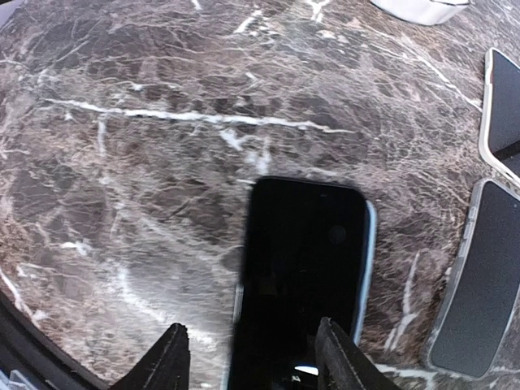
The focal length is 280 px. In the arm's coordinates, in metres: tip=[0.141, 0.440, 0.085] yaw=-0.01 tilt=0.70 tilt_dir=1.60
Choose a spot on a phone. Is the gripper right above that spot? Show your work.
Phone: pixel (305, 272)
Going straight down, the gripper lands at: (257, 311)
Error right in the image ≈ 0.029 m
Error up in the image ≈ 0.023 m
Image right, in the arm's axes = (cos(yaw), sin(yaw)) = (cos(-0.01), sin(-0.01)) = (1.000, -0.010)
Image up, in the arm's axes = (-sin(yaw), cos(yaw)) = (0.010, 1.000)
Move = error right × image right + error up × image up = 0.029 × (1.000, -0.010) + 0.023 × (0.010, 1.000) = (0.029, 0.023) m
New position = tip + move = (0.141, 0.440) + (0.029, 0.023) = (0.170, 0.463) m
Distance to move = √(0.029² + 0.023²) = 0.037 m
Lined up (within 0.02 m)? 0.037 ≥ 0.02, so no
